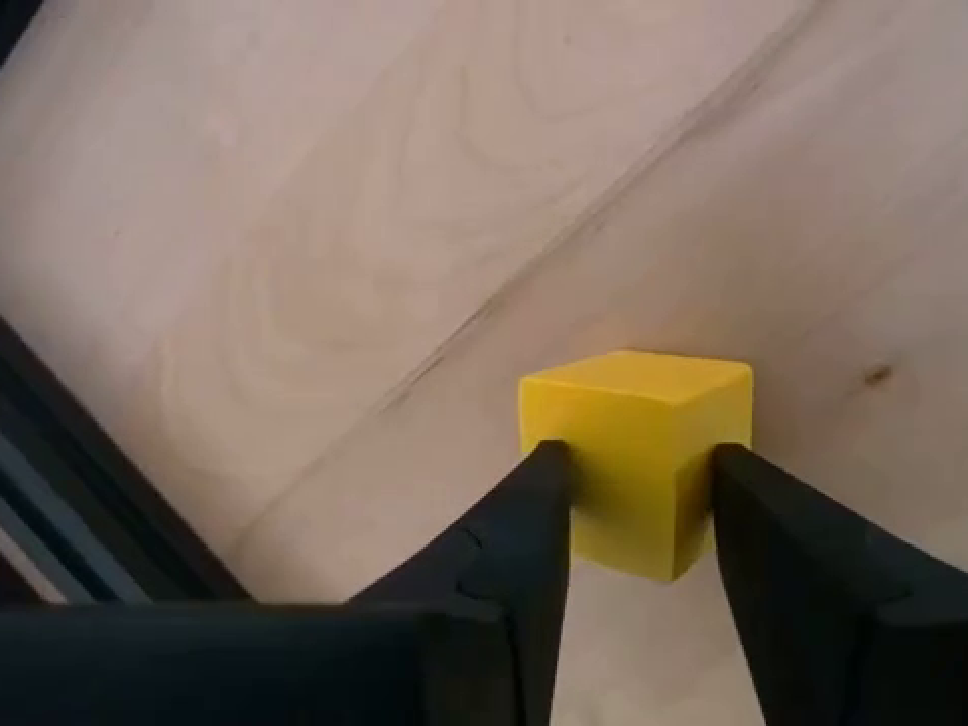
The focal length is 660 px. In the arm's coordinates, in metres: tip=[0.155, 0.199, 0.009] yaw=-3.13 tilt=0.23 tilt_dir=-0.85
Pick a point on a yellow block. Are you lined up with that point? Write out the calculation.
Yellow block: at (644, 410)
Where the gripper would land: (640, 483)
Error right in the image ≈ 0.001 m
Error up in the image ≈ 0.017 m
Image right, in the arm's axes = (cos(yaw), sin(yaw)) = (cos(-3.13), sin(-3.13)) = (-1.000, -0.012)
Image up, in the arm's axes = (-sin(yaw), cos(yaw)) = (0.012, -1.000)
Move = error right · image right + error up · image up = 0.001 · (-1.000, -0.012) + 0.017 · (0.012, -1.000) = (-0.001, -0.017) m
New position = tip + move = (0.155, 0.199) + (-0.001, -0.017) = (0.154, 0.182) m
Distance to move = √((-0.001)² + (-0.017)²) = 0.017 m
Lined up (within 0.02 m)? 0.017 < 0.02, so yes
